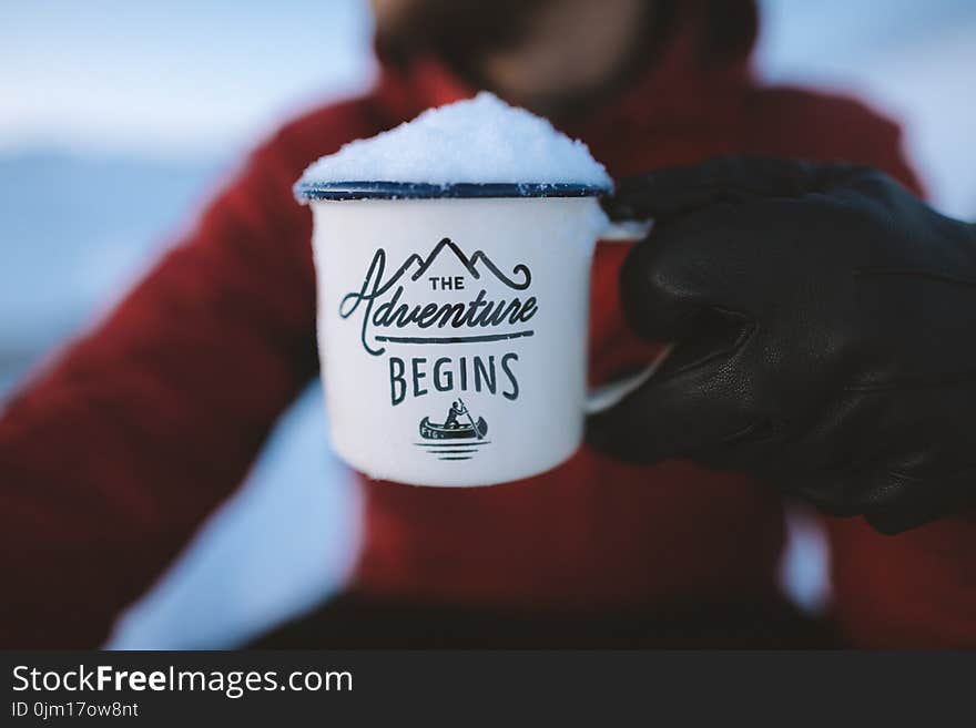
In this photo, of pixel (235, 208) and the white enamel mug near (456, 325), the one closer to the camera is the white enamel mug near (456, 325).
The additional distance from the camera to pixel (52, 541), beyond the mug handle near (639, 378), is 1.6 inches.
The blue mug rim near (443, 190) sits 6.3 inches from the camera.
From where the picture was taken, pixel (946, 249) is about 7.5 inches away.
